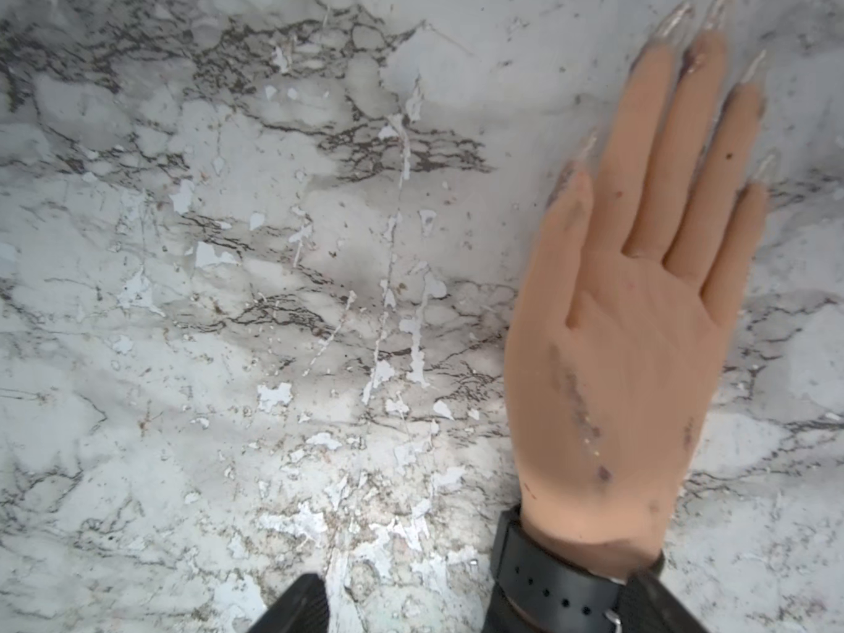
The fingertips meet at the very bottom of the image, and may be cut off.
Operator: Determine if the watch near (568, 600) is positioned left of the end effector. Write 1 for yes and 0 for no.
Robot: 0
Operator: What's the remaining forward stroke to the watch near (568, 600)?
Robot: Approximately 2.6 cm.
